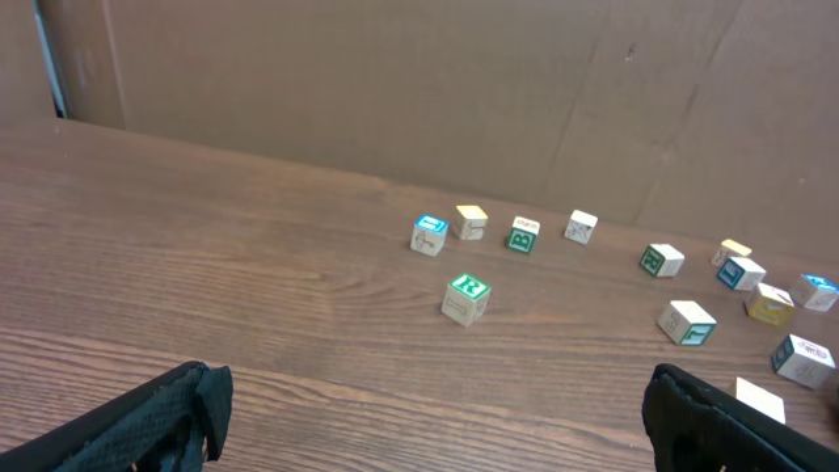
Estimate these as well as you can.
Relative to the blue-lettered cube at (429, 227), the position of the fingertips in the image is lower.
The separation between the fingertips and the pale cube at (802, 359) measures 0.443 m.
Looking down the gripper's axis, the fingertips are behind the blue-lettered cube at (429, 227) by 0.338 m.
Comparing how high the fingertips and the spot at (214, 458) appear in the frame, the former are higher.
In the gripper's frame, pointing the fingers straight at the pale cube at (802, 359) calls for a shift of 0.338 m to the right and 0.188 m down.
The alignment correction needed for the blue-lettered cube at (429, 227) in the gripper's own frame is 0.009 m to the right and 0.116 m down.
